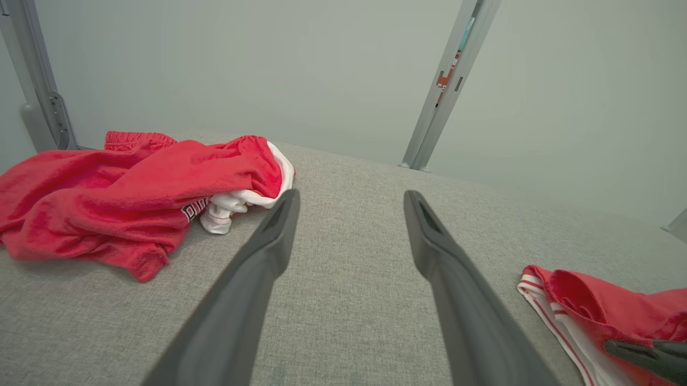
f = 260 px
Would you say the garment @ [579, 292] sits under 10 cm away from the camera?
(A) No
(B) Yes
A
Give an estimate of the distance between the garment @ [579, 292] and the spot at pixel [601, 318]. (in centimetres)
2.2 cm
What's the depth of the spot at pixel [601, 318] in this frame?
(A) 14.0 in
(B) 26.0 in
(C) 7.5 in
C
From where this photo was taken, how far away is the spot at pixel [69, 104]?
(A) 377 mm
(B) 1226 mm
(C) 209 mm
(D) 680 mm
D
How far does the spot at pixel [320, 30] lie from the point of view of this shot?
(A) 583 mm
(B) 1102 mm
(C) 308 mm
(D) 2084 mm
A
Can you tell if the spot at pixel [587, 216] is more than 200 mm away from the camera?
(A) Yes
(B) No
A
